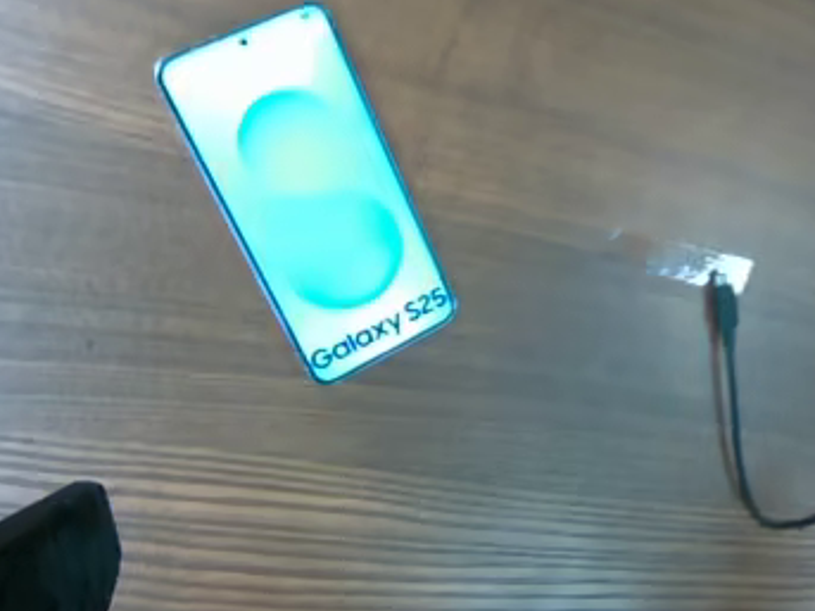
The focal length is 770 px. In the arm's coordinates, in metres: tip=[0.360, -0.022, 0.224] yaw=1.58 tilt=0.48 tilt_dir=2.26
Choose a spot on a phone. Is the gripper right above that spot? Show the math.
Phone: pixel (264, 93)
Where the gripper would land: (276, 243)
Gap right in the picture ≈ -0.002 m
Gap up in the picture ≈ 0.058 m
Picture right, in the arm's axes = (cos(yaw), sin(yaw)) = (cos(1.58), sin(1.58)) = (-0.009, 1.000)
Picture up, in the arm's axes = (-sin(yaw), cos(yaw)) = (-1.000, -0.009)
Move = gap right · picture right + gap up · picture up = -0.002 · (-0.009, 1.000) + 0.058 · (-1.000, -0.009) = (-0.058, -0.003) m
Goal = tip + move = (0.360, -0.022) + (-0.058, -0.003) = (0.302, -0.025) m
Length of the move = √((-0.058)² + (-0.003)²) = 0.058 m
Lined up (within 0.02 m)? 0.058 ≥ 0.02, so no
